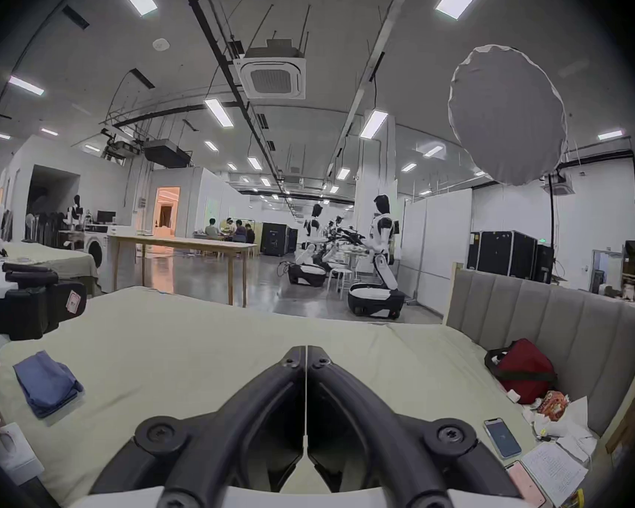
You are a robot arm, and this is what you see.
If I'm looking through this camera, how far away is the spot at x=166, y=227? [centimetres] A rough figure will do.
Roughly 632 centimetres.
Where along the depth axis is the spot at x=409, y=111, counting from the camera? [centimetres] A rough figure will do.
The depth is 494 centimetres.
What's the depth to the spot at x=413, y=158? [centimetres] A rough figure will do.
Estimated at 688 centimetres.
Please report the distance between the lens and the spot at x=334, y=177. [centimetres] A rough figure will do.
Around 783 centimetres.
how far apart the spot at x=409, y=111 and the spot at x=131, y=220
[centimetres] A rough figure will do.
Roughly 954 centimetres in a straight line.
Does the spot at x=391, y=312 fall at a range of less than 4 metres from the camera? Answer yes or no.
yes
